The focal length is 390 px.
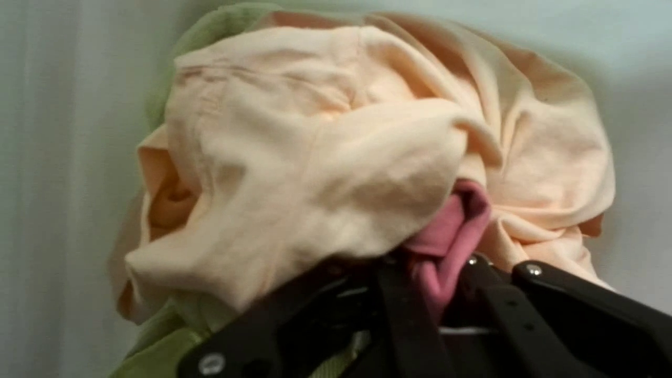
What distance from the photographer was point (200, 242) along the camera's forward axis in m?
0.111

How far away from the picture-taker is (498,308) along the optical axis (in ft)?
0.313

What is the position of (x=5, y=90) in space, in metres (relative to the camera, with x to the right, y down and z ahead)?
(-0.105, -0.032, 0.122)

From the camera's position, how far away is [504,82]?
150mm

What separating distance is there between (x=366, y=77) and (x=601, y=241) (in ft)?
0.505

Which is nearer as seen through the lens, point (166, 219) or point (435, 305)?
point (435, 305)

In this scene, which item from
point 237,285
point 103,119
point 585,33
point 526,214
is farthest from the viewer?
point 585,33

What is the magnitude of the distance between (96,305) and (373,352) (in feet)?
0.519

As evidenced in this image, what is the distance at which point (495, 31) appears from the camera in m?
0.187

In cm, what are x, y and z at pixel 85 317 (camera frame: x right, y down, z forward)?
(-11.8, 5.9, 18.1)

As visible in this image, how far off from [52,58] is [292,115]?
0.087 m

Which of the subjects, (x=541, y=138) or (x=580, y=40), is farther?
(x=580, y=40)

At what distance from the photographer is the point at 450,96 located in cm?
13.2

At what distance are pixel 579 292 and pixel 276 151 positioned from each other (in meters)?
0.095

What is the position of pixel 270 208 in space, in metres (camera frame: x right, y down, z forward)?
(-0.019, 0.005, 0.109)

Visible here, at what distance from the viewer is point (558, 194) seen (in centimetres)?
14.0

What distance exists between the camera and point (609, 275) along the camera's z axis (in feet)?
0.617

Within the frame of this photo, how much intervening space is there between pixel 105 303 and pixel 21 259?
0.057 m

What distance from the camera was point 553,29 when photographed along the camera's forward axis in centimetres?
18.4

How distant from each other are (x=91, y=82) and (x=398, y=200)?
4.98 inches

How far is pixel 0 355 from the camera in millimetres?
150

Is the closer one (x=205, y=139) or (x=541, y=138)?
(x=205, y=139)

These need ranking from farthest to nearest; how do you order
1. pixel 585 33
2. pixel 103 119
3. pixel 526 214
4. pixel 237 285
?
pixel 585 33, pixel 103 119, pixel 526 214, pixel 237 285
